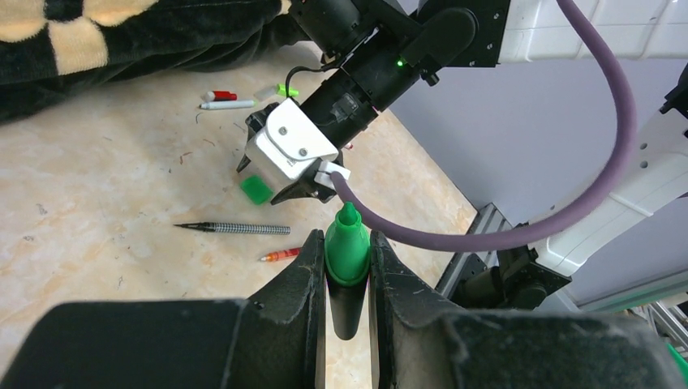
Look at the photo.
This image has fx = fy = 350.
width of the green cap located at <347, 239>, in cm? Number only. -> 1.6
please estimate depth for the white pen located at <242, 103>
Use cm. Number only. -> 46.5
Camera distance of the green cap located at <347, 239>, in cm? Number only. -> 11.7
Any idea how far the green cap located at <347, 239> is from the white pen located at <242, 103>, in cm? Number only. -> 40.0
